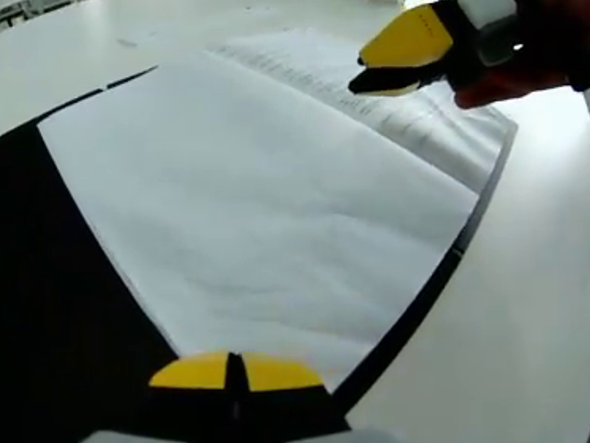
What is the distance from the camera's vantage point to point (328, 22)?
0.466 meters

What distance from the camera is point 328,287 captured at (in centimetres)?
14.8

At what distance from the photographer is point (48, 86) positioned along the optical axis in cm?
26.7

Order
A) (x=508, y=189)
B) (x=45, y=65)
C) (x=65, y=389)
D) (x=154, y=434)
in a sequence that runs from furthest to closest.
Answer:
(x=45, y=65), (x=508, y=189), (x=65, y=389), (x=154, y=434)

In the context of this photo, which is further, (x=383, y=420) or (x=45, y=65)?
(x=45, y=65)

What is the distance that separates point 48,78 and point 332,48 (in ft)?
1.126

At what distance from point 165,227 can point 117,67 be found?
0.826ft

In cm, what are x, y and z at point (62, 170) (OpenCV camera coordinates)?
(-15.4, -3.3, 18.2)

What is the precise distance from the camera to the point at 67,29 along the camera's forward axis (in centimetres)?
43.2

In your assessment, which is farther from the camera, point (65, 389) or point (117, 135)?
point (117, 135)

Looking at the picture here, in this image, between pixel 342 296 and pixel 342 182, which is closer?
pixel 342 296

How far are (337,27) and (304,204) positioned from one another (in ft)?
1.307

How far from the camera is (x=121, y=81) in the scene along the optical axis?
0.901 feet

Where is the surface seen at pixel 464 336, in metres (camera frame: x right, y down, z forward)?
(0.084, 0.056, 0.141)

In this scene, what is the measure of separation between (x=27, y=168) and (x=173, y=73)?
0.534ft

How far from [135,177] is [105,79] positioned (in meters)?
0.179

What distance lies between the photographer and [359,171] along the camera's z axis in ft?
0.658

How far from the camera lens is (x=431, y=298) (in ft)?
0.502

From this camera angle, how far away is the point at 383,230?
17.3cm

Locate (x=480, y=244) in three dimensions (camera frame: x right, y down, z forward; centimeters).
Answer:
(11.4, 1.5, 18.2)

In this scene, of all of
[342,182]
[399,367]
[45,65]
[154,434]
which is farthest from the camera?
[45,65]

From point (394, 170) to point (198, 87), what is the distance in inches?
6.84

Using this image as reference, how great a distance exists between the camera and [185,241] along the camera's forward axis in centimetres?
15.7
